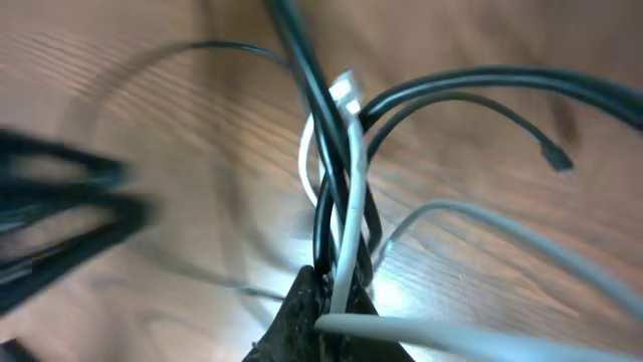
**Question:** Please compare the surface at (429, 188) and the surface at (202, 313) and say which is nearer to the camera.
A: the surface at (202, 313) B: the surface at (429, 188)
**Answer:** B

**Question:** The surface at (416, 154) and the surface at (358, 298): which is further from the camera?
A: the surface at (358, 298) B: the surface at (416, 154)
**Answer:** B

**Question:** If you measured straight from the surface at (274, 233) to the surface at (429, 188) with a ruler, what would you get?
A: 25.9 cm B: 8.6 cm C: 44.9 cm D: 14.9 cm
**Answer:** D

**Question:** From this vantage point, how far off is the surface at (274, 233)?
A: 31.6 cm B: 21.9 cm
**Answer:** A

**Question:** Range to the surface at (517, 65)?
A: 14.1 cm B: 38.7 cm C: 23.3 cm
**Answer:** C

